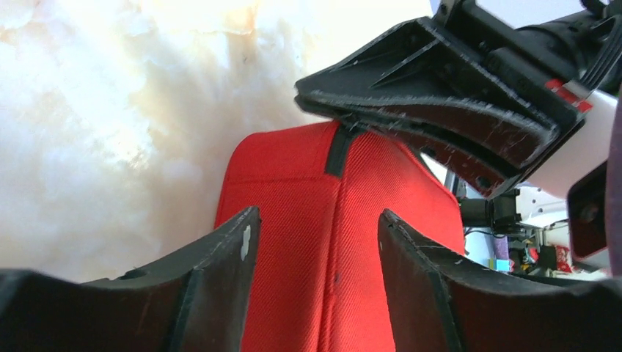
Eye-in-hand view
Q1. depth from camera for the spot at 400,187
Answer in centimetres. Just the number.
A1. 20.5

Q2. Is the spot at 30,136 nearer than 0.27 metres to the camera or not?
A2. Yes

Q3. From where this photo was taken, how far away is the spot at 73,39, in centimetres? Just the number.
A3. 14.7

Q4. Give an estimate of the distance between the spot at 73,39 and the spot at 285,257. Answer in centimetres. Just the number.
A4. 14.5

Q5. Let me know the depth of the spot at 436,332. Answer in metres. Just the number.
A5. 0.075

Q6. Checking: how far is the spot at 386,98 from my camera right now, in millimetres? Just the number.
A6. 161

